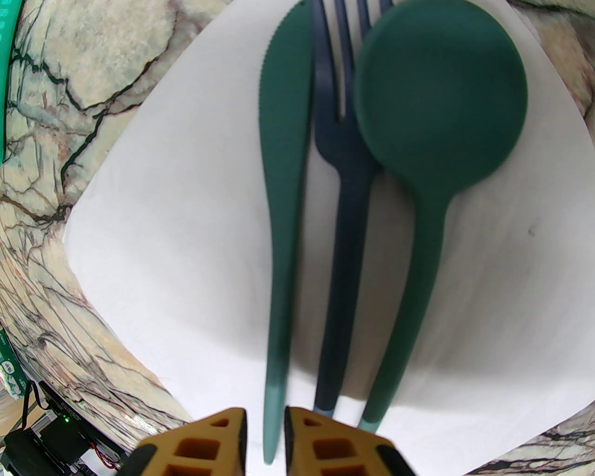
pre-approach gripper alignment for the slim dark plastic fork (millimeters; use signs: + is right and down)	[15, -72]
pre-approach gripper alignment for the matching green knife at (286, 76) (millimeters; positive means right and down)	[2, -89]
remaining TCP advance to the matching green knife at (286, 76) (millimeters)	24
